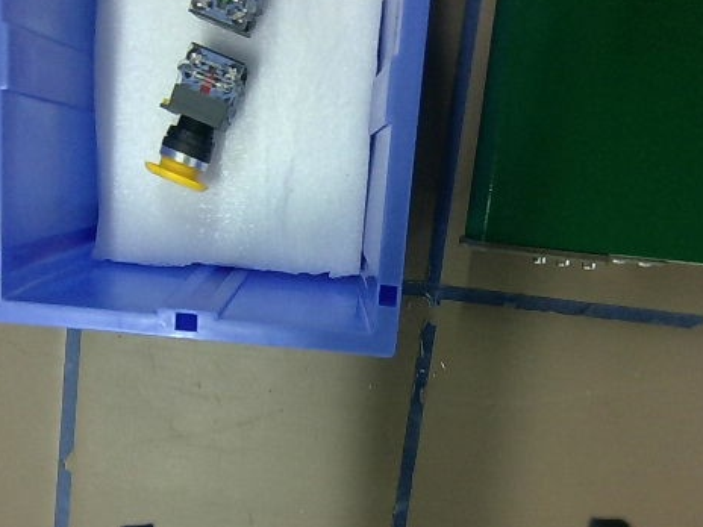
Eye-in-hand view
Q1. Determine whether point x=238, y=243 or the bin at x=35, y=149 is closer to the camera.
A1. bin at x=35, y=149

Q2. Any idea how far the bin at x=35, y=149 is from point x=655, y=153? Answer in inches. Leave out the unit.
A2. 12.9

Q3. Depth reading at point x=655, y=153? Answer in inches. Leave out the unit.
A3. 15.5

Q4. Next: point x=49, y=229 or point x=484, y=365, which is closer to the camera?
A4. point x=49, y=229

Q5. How far back from the lens is point x=74, y=49? Answer in inches. Leave out the unit.
A5. 15.3

